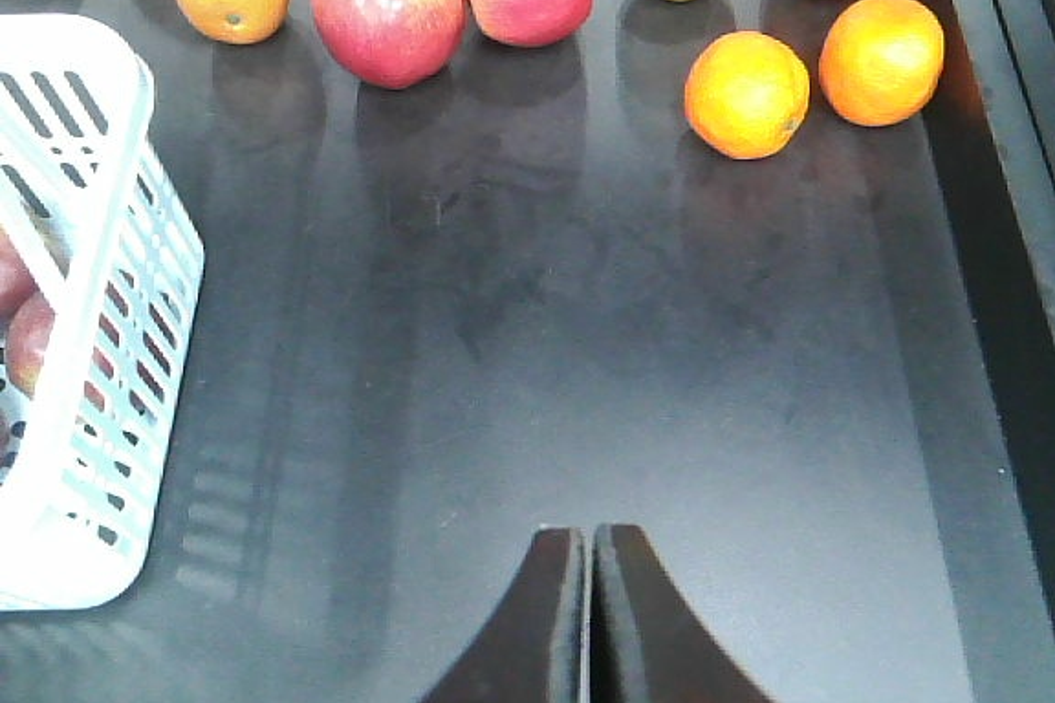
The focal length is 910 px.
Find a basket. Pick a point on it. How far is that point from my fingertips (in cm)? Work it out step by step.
Where the fingertips would meet: at (586, 599), depth ≈ 12.0 cm
Basket: at (87, 442), depth ≈ 40.0 cm
Forward = object depth - fingertip depth = 40.0 - 12.0 = 28.0 cm
Right of the fingertips ≈ -21.8 cm
Down from the fingertips ≈ 0.0 cm
Total distance = sqrt(forward^2 + right^2 + down^2) = sqrt(28.0^2 + (-21.8)^2 + 0.0^2) = 35.5 cm
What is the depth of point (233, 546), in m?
0.471
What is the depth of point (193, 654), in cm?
44.6
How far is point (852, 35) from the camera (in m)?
0.553
